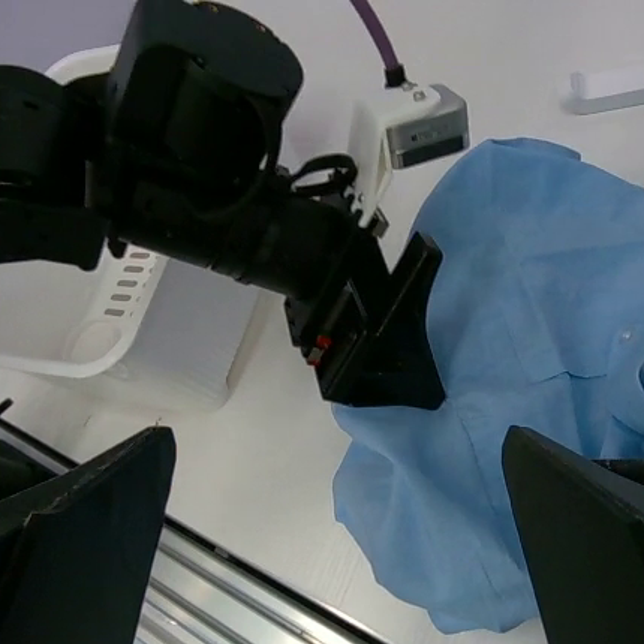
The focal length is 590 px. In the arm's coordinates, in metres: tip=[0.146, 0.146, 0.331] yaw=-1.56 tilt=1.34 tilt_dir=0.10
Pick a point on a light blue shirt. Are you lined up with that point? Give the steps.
Light blue shirt: pixel (595, 322)
Spot straight below the gripper: (467, 540)
Offset right in the picture ~ 0.081 m
Offset up in the picture ~ 0.135 m
Picture right, in the arm's axes = (cos(yaw), sin(yaw)) = (cos(-1.56), sin(-1.56)) = (0.011, -1.000)
Picture up, in the arm's axes = (-sin(yaw), cos(yaw)) = (1.000, 0.011)
Move = offset right * picture right + offset up * picture up = 0.081 * (0.011, -1.000) + 0.135 * (1.000, 0.011) = (0.136, -0.080) m
Target = tip + move = (0.146, 0.146) + (0.136, -0.080) = (0.282, 0.066) m
Length of the move = sqrt(0.136**2 + (-0.080)**2) = 0.158 m
Lined up (within 0.02 m)? 0.158 >= 0.02, so no
